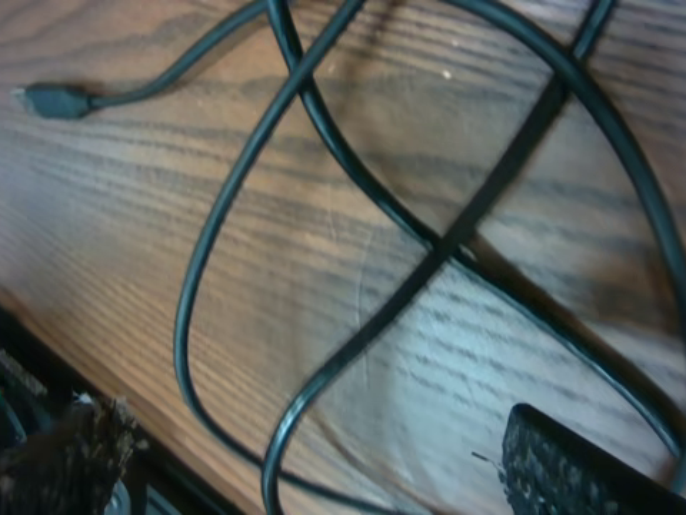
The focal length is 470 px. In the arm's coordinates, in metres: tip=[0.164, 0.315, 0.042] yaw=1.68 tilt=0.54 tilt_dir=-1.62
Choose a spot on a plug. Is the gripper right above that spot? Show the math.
Plug: at (53, 100)
Going straight down, the gripper lands at: (412, 321)
Offset right in the picture ≈ -0.161 m
Offset up in the picture ≈ 0.059 m
Picture right, in the arm's axes = (cos(yaw), sin(yaw)) = (cos(1.68), sin(1.68)) = (-0.109, 0.994)
Picture up, in the arm's axes = (-sin(yaw), cos(yaw)) = (-0.994, -0.109)
Move = offset right × picture right + offset up × picture up = -0.161 × (-0.109, 0.994) + 0.059 × (-0.994, -0.109) = (-0.041, -0.166) m
Target = tip + move = (0.164, 0.315) + (-0.041, -0.166) = (0.123, 0.149) m
Distance to move = √((-0.041)² + (-0.166)²) = 0.171 m
Lined up (within 0.02 m)? 0.171 ≥ 0.02, so no
